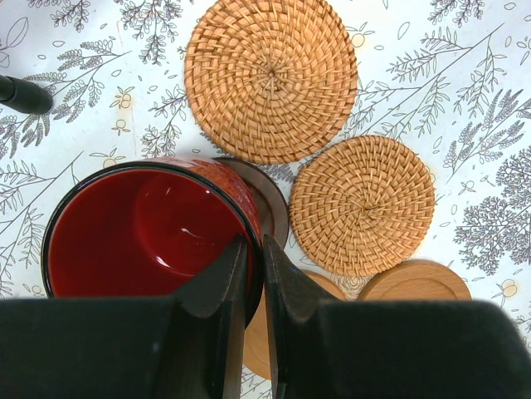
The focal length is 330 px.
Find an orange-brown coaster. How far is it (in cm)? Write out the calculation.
Pixel: (426, 280)
Edge pixels: (371, 280), (461, 280)
Apparent span = 461 - 371 = 90 px
Actual span ≈ 6.6 cm
Depth = focal length · actual span / apparent span = 330 · 6.6 / 90 = 24.2 cm
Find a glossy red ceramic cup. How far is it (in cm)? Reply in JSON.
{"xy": [143, 224], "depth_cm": 17.8}
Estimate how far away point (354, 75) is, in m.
0.202
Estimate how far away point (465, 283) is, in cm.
24.2
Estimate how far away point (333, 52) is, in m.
0.198
